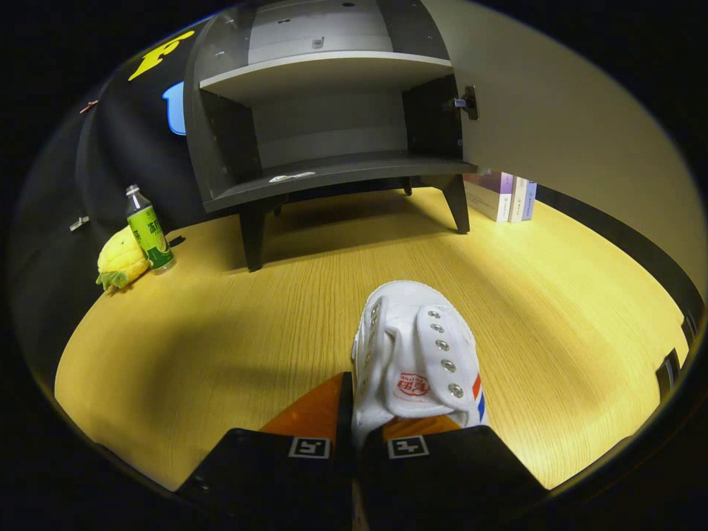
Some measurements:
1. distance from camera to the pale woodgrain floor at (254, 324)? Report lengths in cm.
~22.8cm
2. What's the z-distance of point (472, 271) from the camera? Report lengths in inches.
~10.6in
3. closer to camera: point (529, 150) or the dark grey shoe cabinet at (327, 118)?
point (529, 150)
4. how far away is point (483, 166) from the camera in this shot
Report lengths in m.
~0.247m
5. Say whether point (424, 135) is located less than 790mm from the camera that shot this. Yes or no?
yes
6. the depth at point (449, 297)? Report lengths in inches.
~9.3in
